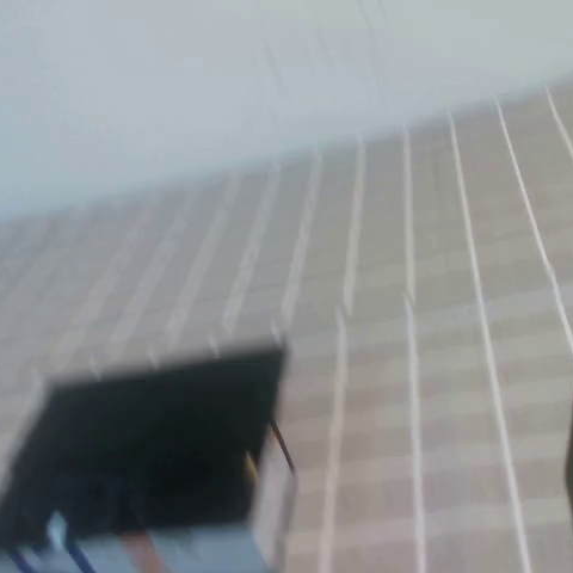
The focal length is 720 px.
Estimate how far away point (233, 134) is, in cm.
84.7
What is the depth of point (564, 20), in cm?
76.9
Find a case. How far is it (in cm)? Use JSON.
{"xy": [154, 443], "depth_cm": 41.0}
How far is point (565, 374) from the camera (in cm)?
43.1
